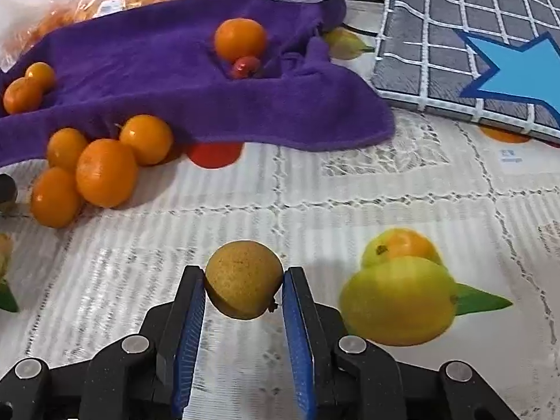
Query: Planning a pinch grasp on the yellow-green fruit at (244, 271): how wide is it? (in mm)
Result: Close to 26 mm.
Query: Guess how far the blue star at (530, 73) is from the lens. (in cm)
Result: It's 21 cm away.
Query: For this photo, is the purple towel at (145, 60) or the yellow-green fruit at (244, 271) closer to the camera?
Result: The yellow-green fruit, by the look of it.
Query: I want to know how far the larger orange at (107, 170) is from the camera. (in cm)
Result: It's 19 cm away.
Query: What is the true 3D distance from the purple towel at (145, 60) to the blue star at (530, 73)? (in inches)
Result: I get 14 in.
